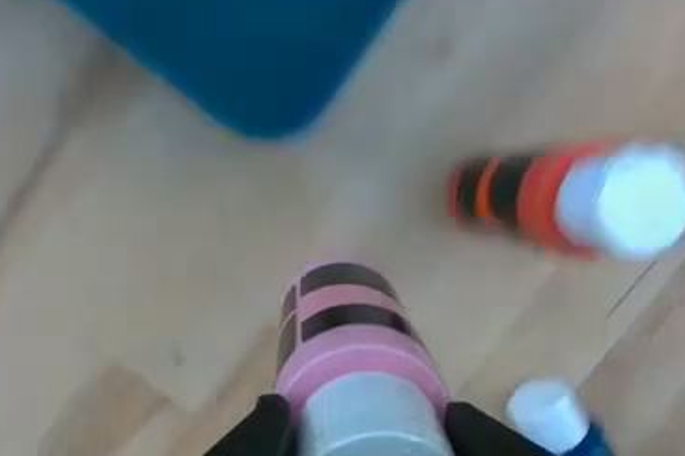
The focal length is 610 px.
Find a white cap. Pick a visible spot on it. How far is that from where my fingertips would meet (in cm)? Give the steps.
Where the fingertips would meet: at (367, 425), depth ≈ 11.0 cm
White cap: at (628, 191), depth ≈ 15.1 cm
Ahead = object depth − fingertip depth = 15.1 − 11.0 = 4.1 cm
Right of the fingertips ≈ 6.9 cm
Down from the fingertips ≈ -5.1 cm
Straight-line distance = √(ahead² + right² + down²) = √(4.1² + 6.9² + (-5.1)²) = 9.5 cm
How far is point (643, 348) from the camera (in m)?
0.274
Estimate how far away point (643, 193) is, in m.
0.151
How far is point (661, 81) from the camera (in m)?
0.248
